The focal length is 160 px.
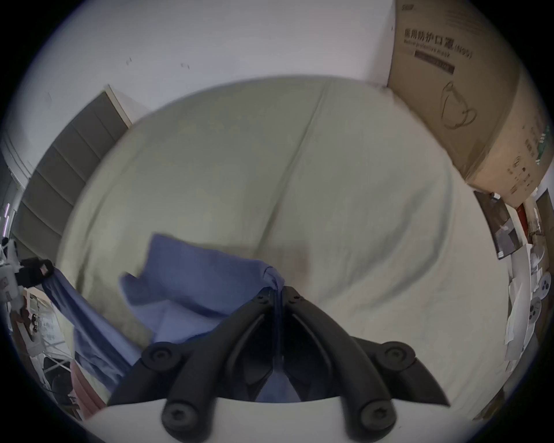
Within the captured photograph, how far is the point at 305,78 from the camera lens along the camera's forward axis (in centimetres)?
46.9

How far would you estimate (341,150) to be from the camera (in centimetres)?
24.3

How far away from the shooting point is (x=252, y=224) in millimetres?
198

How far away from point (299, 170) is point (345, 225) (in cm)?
10.4

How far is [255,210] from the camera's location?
20.7 centimetres

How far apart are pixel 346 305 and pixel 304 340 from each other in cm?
10.2

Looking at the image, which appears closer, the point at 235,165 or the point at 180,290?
the point at 180,290

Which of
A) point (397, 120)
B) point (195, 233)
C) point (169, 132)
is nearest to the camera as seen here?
point (195, 233)

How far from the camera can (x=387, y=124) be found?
28.3 cm

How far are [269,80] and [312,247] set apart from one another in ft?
2.16

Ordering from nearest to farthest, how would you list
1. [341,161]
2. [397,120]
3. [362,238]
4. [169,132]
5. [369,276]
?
[369,276], [362,238], [341,161], [397,120], [169,132]

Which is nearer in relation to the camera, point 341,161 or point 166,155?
point 341,161

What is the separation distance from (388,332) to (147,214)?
38.7 cm

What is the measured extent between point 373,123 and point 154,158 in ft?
1.74

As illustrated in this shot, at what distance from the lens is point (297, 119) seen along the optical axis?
0.989 feet

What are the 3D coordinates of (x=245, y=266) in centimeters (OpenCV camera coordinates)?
(-3.3, 4.8, 16.9)

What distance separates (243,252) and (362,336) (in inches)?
6.31

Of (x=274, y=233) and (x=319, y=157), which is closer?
(x=274, y=233)

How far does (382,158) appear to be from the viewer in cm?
22.9

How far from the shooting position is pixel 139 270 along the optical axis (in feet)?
0.61

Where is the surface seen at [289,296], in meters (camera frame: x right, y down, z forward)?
(0.008, 0.045, 0.092)

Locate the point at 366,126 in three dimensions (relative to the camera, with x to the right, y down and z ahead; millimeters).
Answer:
(190, -203, 277)

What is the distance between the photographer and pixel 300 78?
0.48 metres
